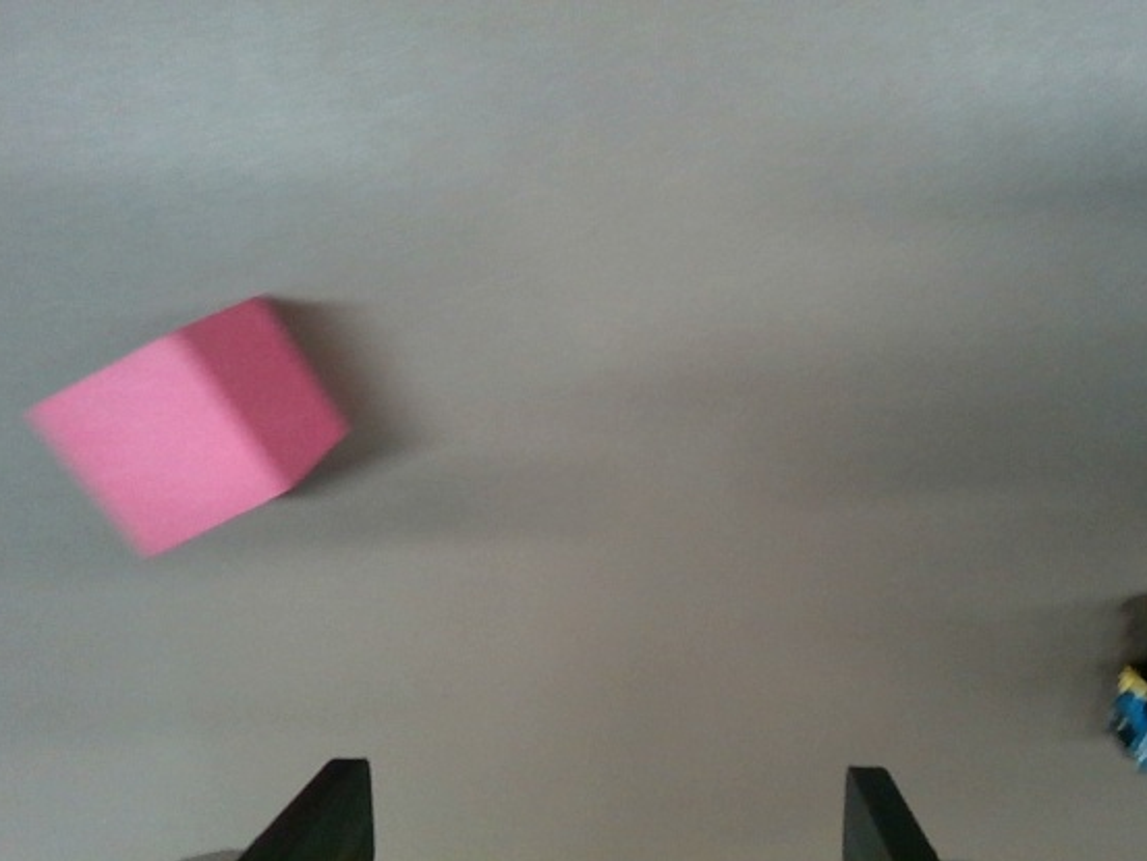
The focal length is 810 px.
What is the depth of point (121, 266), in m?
0.29
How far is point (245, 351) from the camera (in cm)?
27.1
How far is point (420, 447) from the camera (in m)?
0.32
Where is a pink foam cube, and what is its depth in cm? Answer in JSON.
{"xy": [208, 420], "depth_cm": 25.3}
